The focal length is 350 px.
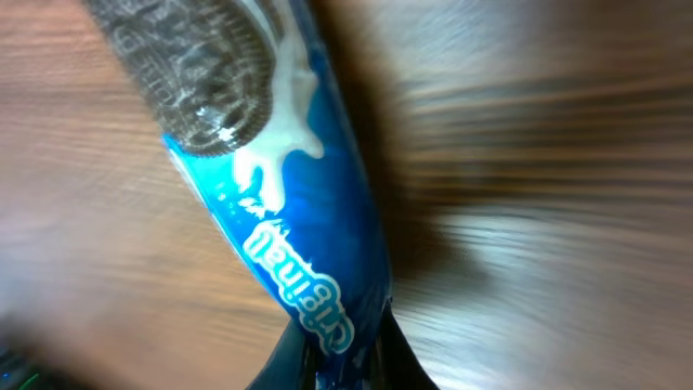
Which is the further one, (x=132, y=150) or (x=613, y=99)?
(x=132, y=150)

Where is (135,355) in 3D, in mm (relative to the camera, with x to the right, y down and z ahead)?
(-155, 122, 260)

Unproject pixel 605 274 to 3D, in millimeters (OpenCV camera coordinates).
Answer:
(72, 22, 95)

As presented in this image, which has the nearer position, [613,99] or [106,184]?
[613,99]

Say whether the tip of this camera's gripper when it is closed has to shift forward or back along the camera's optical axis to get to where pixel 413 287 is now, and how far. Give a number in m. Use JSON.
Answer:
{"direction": "forward", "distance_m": 0.030}

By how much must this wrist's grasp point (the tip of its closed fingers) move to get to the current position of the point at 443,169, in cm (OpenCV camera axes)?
(2.8, -4.2, 0.4)

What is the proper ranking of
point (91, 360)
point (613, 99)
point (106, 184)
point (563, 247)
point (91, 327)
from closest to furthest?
point (613, 99), point (563, 247), point (106, 184), point (91, 327), point (91, 360)

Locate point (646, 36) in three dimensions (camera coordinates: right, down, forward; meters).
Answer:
(0.060, -0.031, 0.069)

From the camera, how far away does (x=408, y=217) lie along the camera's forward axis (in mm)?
111

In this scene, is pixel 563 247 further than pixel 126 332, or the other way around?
pixel 126 332

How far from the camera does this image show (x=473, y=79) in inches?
3.35

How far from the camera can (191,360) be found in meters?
0.226

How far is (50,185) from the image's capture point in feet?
0.618

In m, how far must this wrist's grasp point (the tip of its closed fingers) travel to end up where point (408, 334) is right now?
0.053

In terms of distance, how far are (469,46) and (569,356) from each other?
0.103 metres

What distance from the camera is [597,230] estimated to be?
0.091m

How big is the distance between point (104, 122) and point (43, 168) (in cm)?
7.0

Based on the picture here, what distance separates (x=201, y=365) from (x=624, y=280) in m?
0.228

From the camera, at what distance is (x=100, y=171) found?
0.164 m

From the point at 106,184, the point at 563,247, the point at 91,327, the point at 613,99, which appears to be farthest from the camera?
the point at 91,327

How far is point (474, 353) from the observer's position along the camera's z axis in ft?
0.420

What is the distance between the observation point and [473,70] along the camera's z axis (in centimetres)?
8.4

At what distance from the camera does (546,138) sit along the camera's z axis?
8.5cm

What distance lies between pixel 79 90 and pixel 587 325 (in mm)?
203

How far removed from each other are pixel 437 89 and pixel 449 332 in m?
0.087

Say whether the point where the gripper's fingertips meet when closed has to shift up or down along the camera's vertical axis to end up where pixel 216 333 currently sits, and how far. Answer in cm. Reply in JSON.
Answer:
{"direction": "down", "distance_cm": 4.3}

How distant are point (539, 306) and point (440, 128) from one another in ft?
0.212
